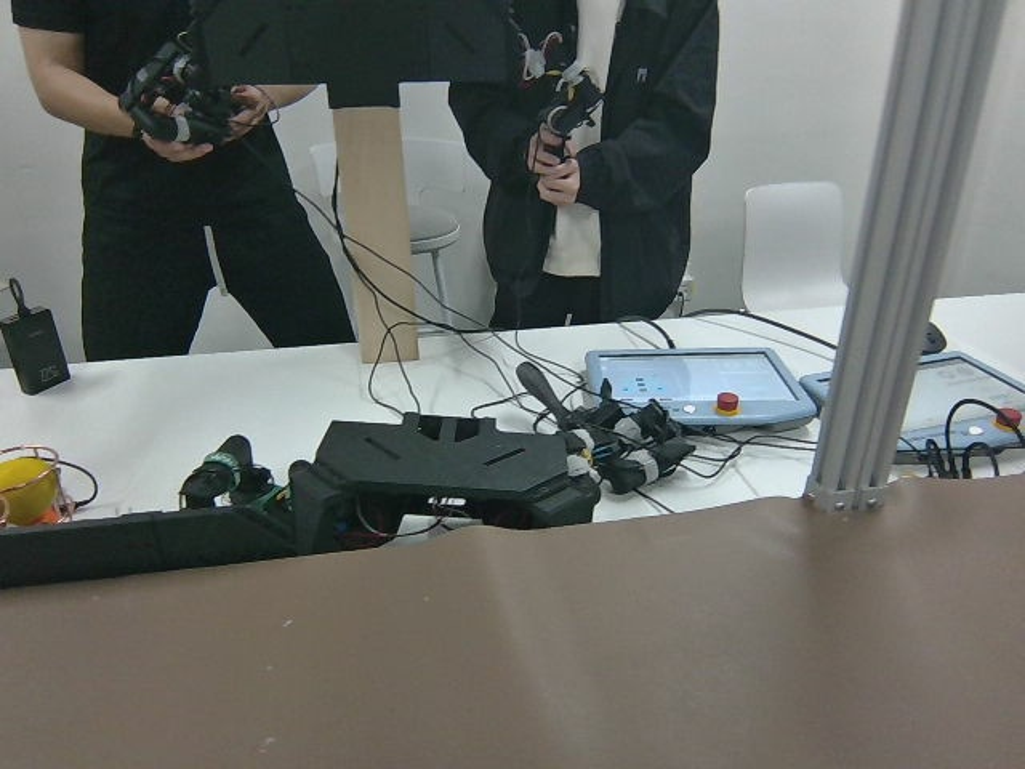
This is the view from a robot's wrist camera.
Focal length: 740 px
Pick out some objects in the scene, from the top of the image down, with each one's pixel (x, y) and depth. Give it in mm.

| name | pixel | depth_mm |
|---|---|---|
| aluminum profile post | [944, 48] | 509 |
| wooden post | [369, 140] | 1053 |
| white chair | [793, 245] | 2198 |
| yellow ball | [26, 507] | 723 |

